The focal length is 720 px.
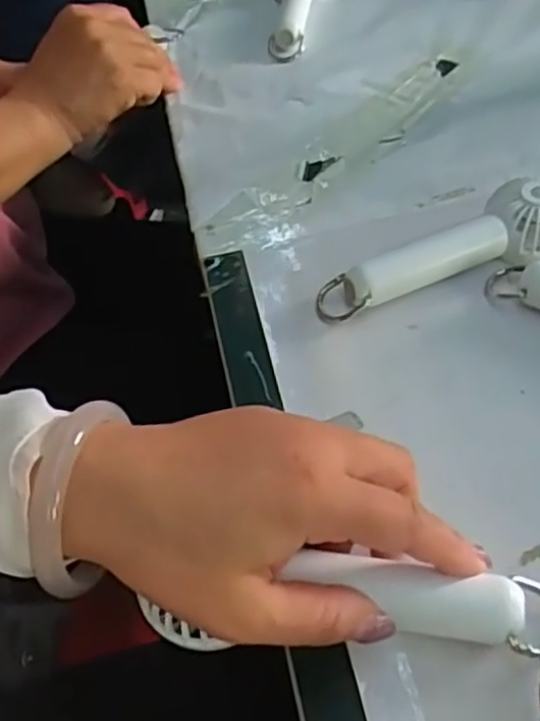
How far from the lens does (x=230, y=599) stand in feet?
0.788

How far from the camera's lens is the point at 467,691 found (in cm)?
26.6

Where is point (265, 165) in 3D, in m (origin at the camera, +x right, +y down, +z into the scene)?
(-0.003, -0.136, 0.500)

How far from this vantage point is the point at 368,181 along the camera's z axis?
1.560 ft

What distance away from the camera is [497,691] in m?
0.265

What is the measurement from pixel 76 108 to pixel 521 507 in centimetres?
39.7

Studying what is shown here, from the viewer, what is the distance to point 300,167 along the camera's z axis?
493 millimetres

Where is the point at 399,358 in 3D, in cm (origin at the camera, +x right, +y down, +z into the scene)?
(6.7, -0.1, 37.1)

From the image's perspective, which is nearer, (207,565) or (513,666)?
(207,565)

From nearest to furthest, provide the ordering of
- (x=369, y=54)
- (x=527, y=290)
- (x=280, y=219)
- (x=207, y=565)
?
(x=207, y=565), (x=527, y=290), (x=280, y=219), (x=369, y=54)

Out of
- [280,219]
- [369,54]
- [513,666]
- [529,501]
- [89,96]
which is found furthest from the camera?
[369,54]

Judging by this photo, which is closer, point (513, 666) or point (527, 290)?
point (513, 666)

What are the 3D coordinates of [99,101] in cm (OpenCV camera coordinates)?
(-12.0, -18.3, 50.9)

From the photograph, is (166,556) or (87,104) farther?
(87,104)

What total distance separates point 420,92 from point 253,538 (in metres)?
0.424

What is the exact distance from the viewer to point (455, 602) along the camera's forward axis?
269mm

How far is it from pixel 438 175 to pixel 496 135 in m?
0.060

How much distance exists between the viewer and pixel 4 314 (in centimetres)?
56.5

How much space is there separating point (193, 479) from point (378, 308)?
7.44 inches

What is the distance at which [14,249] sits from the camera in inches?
21.80

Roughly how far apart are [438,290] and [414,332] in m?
0.036

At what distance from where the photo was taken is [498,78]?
1.800 feet

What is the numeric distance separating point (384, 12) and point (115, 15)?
25.8cm
